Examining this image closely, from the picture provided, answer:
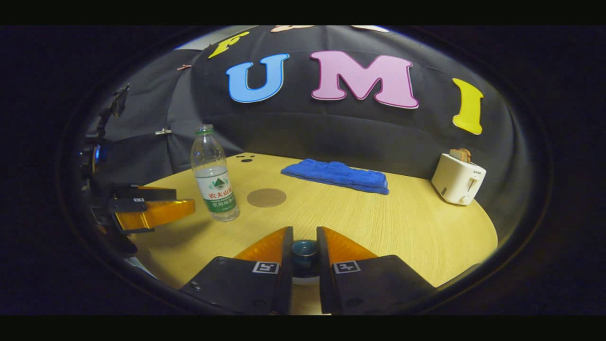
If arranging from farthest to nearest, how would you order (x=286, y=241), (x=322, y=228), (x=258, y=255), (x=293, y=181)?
(x=293, y=181) > (x=322, y=228) > (x=286, y=241) > (x=258, y=255)

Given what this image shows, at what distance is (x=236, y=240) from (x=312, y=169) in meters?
0.395

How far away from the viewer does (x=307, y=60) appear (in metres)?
0.458

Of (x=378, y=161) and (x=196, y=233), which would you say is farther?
(x=378, y=161)

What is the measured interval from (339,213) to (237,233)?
0.741 ft

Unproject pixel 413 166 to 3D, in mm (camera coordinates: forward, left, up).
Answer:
(501, -445, 37)

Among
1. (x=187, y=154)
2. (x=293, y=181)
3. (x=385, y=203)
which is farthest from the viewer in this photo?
(x=187, y=154)

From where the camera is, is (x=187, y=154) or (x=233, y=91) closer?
(x=233, y=91)

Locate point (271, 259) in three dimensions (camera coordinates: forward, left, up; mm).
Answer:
(82, 21, -62)

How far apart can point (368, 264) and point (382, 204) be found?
334 mm

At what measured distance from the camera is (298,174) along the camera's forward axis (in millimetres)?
541

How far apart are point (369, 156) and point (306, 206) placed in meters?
0.375

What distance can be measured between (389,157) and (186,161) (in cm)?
113.8

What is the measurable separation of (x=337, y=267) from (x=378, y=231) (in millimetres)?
238

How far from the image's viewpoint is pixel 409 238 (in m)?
0.220

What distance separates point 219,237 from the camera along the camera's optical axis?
24.0 centimetres

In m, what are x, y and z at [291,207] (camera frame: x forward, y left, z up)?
(0.358, 0.029, -0.091)

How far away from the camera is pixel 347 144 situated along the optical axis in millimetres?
586

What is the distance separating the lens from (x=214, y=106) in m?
0.747

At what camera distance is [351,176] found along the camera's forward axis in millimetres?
490

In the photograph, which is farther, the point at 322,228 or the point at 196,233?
the point at 196,233

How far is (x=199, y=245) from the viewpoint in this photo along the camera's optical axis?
20.8 centimetres

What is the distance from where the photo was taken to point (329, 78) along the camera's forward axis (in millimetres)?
471
